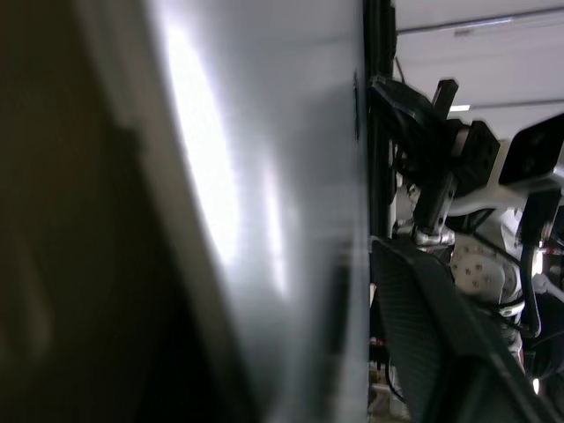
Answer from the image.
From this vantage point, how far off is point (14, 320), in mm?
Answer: Point (14, 320) is at a depth of 67 millimetres.
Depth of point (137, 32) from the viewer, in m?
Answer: The camera sees point (137, 32) at a depth of 0.058 metres.
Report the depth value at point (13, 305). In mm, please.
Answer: The distance between the lens and point (13, 305) is 67 millimetres.
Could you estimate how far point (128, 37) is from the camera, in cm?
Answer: Looking through the camera, point (128, 37) is about 5.8 centimetres away.
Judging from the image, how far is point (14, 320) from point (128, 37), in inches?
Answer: The real-world distance between point (14, 320) and point (128, 37) is approximately 2.3 inches.
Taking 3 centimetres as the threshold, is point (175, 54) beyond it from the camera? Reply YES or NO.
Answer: YES
